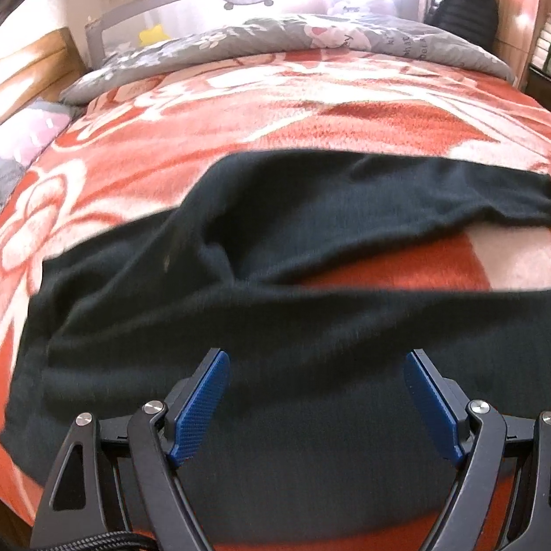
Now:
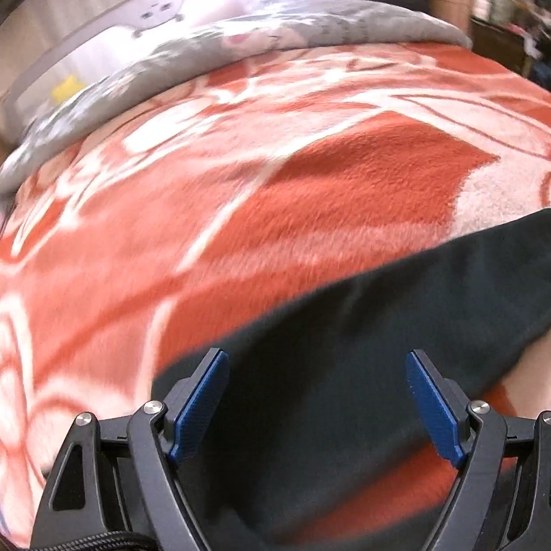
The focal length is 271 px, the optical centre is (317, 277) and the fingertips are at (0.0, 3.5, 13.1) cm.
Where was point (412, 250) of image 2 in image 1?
[411, 156]
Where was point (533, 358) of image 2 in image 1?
[498, 236]
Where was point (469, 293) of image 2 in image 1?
[446, 181]
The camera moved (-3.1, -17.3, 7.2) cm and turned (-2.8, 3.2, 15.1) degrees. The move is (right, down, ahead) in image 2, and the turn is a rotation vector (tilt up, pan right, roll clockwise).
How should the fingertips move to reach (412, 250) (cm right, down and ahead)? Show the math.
Same point in image 1: (411, 156)
Lens distortion: too large to triangulate
Depth: about 24.6 cm
Right of the camera: about 9.1 cm
Down from the camera: about -2.6 cm
From the fingertips = (right, down, depth) - fingertips = (9.1, -2.6, 24.6) - (0.0, 3.5, 13.1) = (9.1, -6.1, 11.5) cm
Between the fingers? no
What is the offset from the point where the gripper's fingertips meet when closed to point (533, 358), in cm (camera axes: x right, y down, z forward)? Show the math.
Same point in image 1: (498, 236)
Lens distortion: too large to triangulate
Depth: about 17.4 cm
Right of the camera: about 19.0 cm
Down from the camera: about 7.1 cm
From the fingertips = (right, down, depth) - fingertips = (19.0, 7.1, 17.4) - (0.0, 3.5, 13.1) = (19.0, 3.6, 4.3) cm
Between the fingers? no
